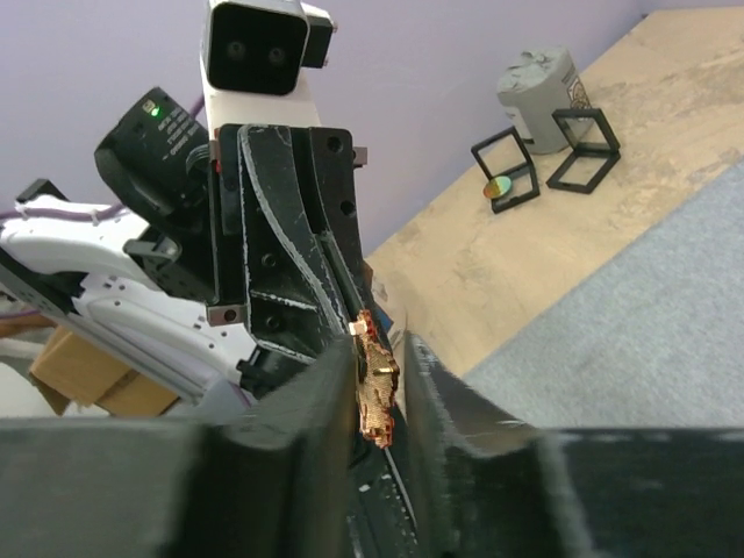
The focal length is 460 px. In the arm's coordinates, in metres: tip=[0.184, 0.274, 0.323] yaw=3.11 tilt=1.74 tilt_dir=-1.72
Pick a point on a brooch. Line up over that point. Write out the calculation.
Brooch: pixel (376, 390)
Spot straight below the gripper: (382, 346)
Offset right in the image ~ -0.007 m
Offset up in the image ~ -0.010 m
Image right, in the arm's axes = (cos(yaw), sin(yaw)) = (cos(3.11), sin(3.11)) = (-1.000, 0.032)
Image up, in the arm's axes = (-sin(yaw), cos(yaw)) = (-0.032, -1.000)
Move = offset right * image right + offset up * image up = -0.007 * (-1.000, 0.032) + (-0.010) * (-0.032, -1.000) = (0.007, 0.010) m
Target = tip + move = (0.184, 0.274) + (0.007, 0.010) = (0.191, 0.284) m
Length of the move = sqrt(0.007**2 + 0.010**2) = 0.012 m
Lined up to begin with (within 0.02 m)? 0.012 < 0.02, so yes
